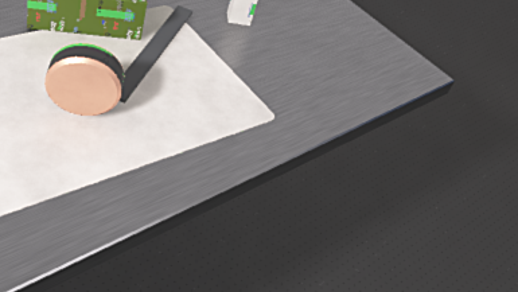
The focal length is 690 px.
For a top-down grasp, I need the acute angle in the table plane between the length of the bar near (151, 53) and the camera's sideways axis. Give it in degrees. 73°
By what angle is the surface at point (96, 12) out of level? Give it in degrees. 90°
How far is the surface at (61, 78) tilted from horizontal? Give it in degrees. 90°
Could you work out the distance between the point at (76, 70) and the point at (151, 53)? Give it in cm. 17.3 cm
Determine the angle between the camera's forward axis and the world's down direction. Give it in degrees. 48°
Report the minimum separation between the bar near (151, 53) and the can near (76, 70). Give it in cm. 1.2 cm
